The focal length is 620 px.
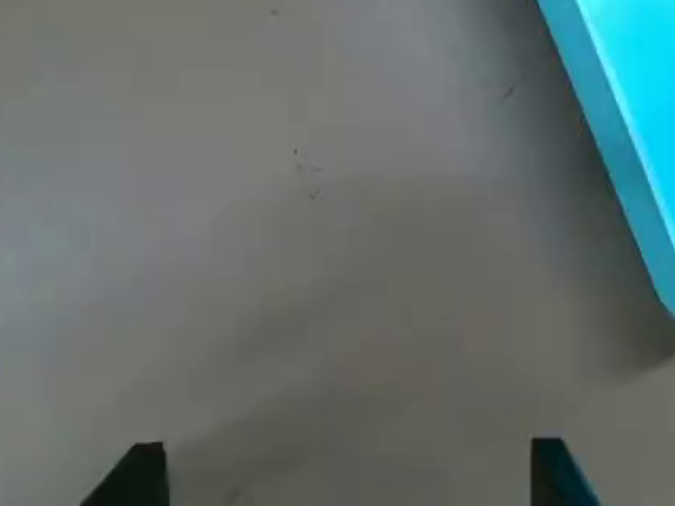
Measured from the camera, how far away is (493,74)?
346 mm

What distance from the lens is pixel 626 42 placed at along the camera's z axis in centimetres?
33.3

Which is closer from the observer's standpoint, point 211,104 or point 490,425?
point 211,104

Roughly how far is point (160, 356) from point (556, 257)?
259 mm

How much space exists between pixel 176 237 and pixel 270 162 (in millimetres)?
77

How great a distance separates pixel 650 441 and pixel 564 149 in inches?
7.88

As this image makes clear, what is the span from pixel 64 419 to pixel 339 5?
322 millimetres

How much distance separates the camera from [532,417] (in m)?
0.40

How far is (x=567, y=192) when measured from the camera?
1.174 ft

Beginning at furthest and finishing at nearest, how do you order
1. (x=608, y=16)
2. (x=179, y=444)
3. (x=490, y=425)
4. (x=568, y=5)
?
(x=179, y=444) > (x=490, y=425) > (x=608, y=16) > (x=568, y=5)

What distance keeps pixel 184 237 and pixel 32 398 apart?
0.513 feet

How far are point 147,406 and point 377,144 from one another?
0.23m

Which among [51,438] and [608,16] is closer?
[608,16]

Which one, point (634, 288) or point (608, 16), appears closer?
point (608, 16)

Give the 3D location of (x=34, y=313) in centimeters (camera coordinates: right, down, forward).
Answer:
(-19.4, 3.9, 41.5)

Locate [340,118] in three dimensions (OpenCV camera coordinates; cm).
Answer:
(0.2, -7.9, 36.3)

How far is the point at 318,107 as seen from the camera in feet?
1.19

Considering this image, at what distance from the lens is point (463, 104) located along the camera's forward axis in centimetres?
35.3

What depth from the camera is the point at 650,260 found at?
1.123 ft

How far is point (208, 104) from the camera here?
14.56 inches

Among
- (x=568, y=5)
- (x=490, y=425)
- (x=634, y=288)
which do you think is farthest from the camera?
(x=490, y=425)

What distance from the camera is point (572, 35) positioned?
11.15 inches

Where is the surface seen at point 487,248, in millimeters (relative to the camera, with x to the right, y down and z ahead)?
(92, -3, 372)
